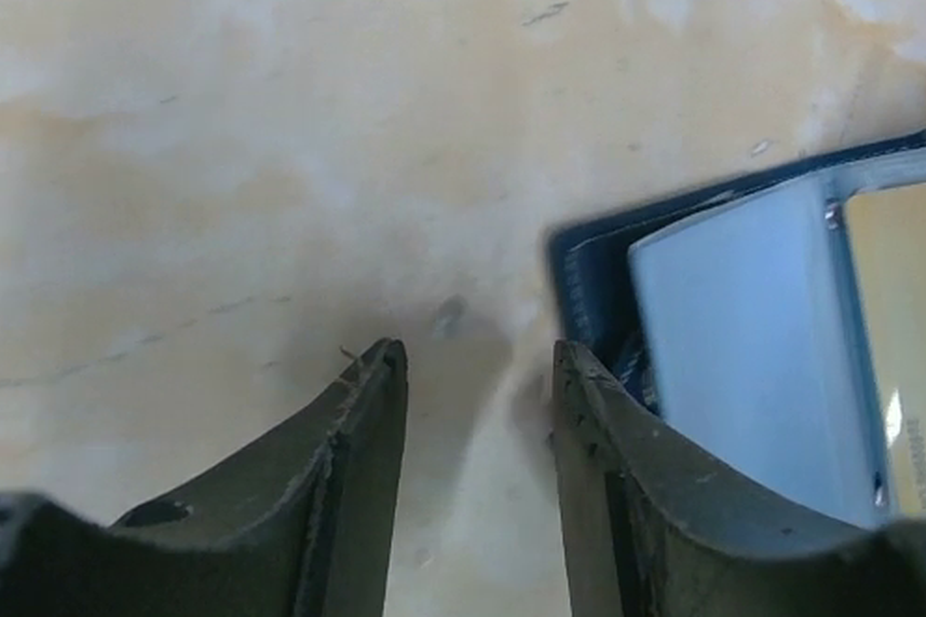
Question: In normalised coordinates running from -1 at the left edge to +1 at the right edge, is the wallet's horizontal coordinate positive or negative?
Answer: positive

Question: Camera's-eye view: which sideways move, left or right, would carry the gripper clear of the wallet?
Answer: left

